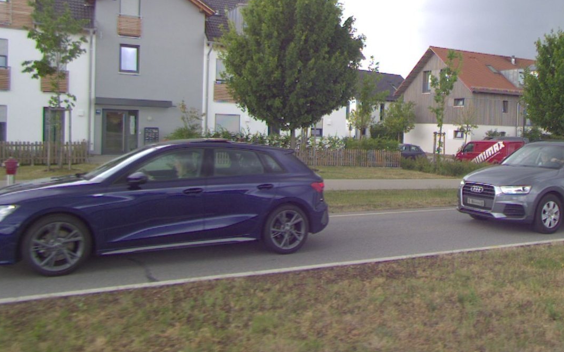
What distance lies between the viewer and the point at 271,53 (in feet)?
44.8

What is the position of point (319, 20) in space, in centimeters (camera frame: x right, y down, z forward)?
(98, -394, 1352)

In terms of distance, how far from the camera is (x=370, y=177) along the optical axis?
20.7 metres

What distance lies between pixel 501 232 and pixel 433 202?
3.29 meters

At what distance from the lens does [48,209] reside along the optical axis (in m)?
5.76

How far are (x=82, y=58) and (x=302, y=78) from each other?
16.6 metres

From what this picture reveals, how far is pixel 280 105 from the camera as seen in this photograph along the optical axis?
47.7 feet

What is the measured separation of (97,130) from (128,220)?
22.3m

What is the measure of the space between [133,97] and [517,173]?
2155cm

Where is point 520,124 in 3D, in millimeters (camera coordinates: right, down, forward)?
(22117, -4521, 45719)

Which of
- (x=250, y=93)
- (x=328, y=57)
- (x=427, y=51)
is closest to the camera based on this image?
(x=328, y=57)

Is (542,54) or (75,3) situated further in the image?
(75,3)

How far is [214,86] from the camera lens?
2873 centimetres

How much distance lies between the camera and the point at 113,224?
6.11m

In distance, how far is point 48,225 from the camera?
5986mm

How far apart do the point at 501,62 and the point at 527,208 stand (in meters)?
46.5

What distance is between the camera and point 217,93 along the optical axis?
2882cm

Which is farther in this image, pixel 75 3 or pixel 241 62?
pixel 75 3

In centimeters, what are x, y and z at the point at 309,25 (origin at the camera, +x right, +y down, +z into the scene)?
(76, -394, 1398)

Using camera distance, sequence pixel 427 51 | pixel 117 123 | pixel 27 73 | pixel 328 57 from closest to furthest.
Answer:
pixel 328 57
pixel 27 73
pixel 117 123
pixel 427 51

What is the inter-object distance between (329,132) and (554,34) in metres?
15.2

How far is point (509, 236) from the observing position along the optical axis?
7843 millimetres

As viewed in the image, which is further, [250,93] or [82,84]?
[82,84]
